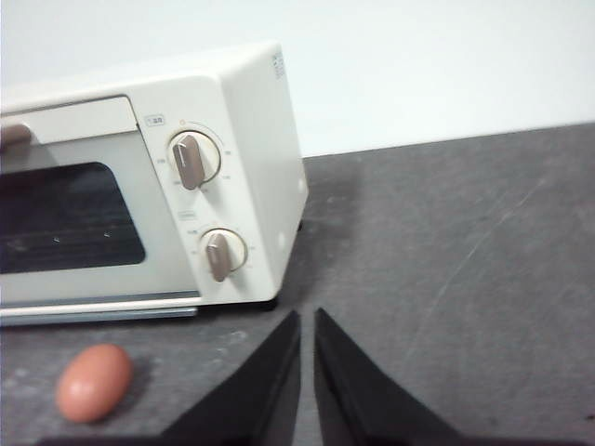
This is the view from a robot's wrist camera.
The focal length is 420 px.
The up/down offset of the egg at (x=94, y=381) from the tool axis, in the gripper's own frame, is 13.2cm down.
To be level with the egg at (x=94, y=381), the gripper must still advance 12.3cm.
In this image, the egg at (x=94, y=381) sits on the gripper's left.
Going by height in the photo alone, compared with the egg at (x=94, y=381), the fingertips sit higher.
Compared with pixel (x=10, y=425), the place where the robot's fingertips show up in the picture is higher.
